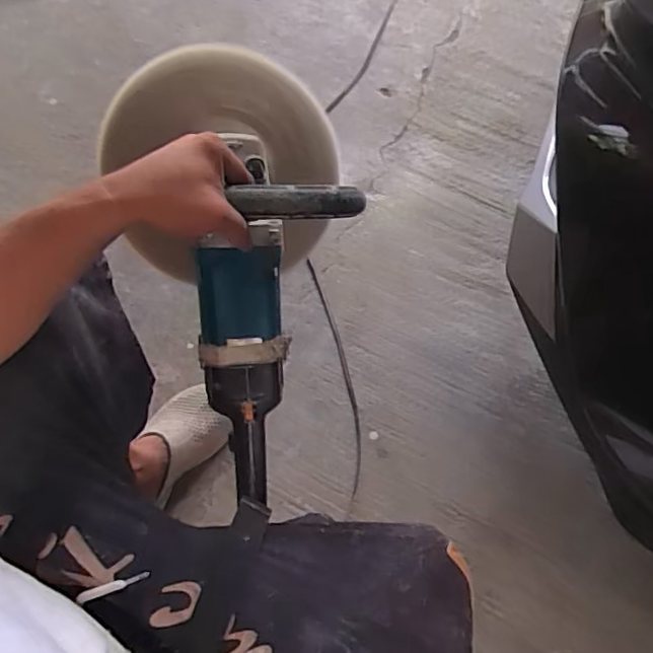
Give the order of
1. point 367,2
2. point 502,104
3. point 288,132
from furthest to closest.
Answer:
point 367,2 → point 502,104 → point 288,132

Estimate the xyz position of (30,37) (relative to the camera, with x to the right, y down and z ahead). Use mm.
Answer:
(-665, -651, 1310)

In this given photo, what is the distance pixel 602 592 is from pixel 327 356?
1.716 feet

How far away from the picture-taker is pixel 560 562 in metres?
0.822

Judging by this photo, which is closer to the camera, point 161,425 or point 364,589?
point 364,589

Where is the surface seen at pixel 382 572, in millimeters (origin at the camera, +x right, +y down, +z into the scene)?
(54, 237, 561)

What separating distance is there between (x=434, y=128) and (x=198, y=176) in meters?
0.849

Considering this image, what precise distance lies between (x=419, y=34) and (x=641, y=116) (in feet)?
2.676

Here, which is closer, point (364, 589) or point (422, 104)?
point (364, 589)

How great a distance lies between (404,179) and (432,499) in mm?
600

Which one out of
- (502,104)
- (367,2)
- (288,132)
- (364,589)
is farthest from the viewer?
(367,2)

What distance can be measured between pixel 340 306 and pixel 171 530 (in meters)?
0.585

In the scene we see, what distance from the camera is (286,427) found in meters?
0.924

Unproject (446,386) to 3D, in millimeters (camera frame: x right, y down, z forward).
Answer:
(197, 99, 955)

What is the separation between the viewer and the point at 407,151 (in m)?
1.154

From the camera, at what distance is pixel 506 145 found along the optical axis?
1.157 meters

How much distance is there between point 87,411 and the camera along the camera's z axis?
50.8 cm

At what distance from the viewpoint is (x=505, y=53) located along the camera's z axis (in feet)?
4.092

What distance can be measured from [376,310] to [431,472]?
0.285m

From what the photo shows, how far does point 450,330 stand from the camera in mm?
993

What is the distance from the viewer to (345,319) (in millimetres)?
1006

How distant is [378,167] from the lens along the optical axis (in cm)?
113.9
